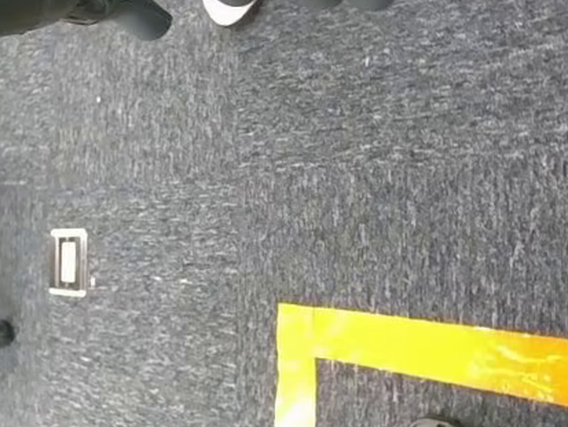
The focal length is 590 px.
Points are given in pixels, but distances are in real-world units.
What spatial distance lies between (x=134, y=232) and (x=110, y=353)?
0.20 m

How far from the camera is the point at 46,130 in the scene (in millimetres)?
1056

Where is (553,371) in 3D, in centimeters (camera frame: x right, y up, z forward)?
(23.5, -13.8, 53.4)

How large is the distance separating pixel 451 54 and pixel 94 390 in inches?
29.18

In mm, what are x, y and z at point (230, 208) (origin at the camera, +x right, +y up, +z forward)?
(-72, 7, 774)

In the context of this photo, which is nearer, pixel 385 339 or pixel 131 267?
pixel 385 339

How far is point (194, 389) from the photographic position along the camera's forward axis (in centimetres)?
80.9

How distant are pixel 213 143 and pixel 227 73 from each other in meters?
0.09

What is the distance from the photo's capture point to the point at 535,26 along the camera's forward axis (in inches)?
21.39

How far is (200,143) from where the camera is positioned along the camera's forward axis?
2.656ft

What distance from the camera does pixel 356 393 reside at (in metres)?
0.66

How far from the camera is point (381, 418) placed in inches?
25.21

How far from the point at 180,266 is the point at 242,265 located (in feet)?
0.38

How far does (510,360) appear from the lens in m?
0.56

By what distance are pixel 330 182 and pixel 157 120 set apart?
12.62 inches

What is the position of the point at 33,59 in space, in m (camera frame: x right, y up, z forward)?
(-0.475, 0.291, 1.089)

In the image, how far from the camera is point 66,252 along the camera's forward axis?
1.01 metres

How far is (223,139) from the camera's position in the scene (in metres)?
0.78

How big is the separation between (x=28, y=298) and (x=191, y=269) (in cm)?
45.3

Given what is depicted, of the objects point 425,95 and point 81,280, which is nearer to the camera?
point 425,95

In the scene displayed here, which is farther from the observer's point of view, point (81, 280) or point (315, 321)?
point (81, 280)
